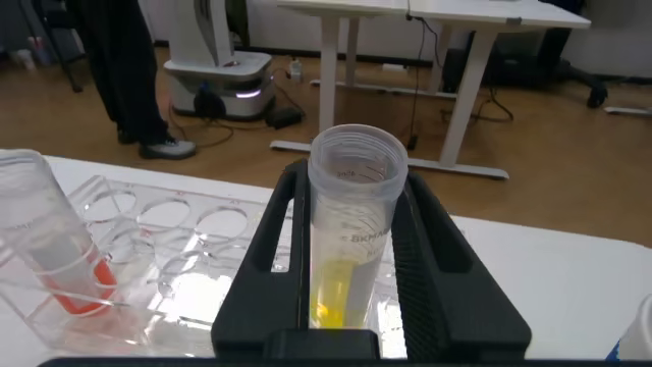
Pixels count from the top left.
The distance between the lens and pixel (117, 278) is 0.2 m.
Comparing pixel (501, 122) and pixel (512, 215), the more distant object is pixel (501, 122).
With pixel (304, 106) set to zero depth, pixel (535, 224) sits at -0.8 m.
